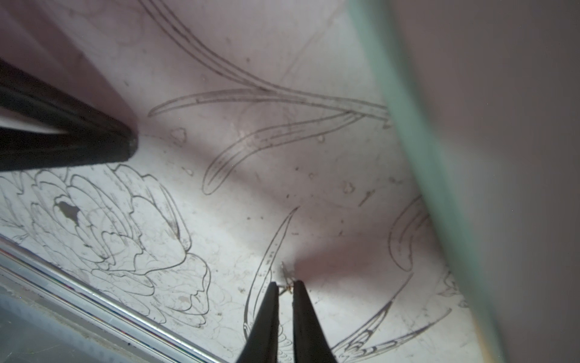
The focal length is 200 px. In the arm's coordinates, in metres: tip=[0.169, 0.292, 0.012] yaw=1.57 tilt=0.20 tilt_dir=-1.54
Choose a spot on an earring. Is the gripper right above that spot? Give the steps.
Earring: pixel (287, 281)
Where the gripper would land: (289, 280)
Error right in the image ≈ 0.000 m
Error up in the image ≈ -0.001 m
Image right, in the arm's axes = (cos(yaw), sin(yaw)) = (cos(1.57), sin(1.57)) = (0.001, 1.000)
Image up, in the arm's axes = (-sin(yaw), cos(yaw)) = (-1.000, 0.001)
Move = error right · image right + error up · image up = 0.000 · (0.001, 1.000) + (-0.001) · (-1.000, 0.001) = (0.001, 0.000) m
New position = tip + move = (0.169, 0.292) + (0.001, 0.000) = (0.170, 0.292) m
Distance to move = √(0.001² + 0.000²) = 0.001 m
Lined up (within 0.02 m)? 0.001 < 0.02, so yes
